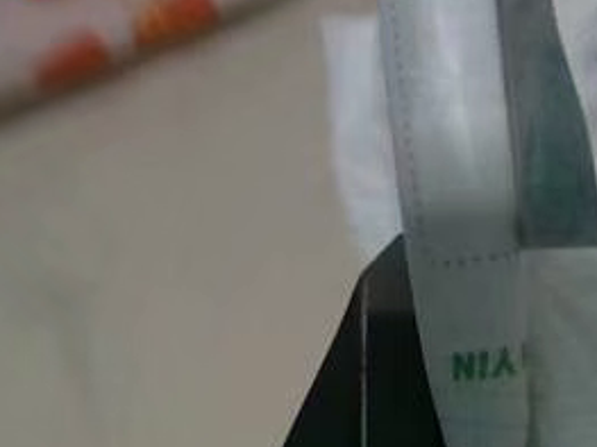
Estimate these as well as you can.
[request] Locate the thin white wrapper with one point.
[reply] (446, 60)
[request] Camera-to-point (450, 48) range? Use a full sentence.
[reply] Relative to the camera, point (450, 48) sits at a depth of 6.3 cm.
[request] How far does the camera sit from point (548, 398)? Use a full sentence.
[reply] The estimated depth of point (548, 398) from the camera is 6.8 cm.
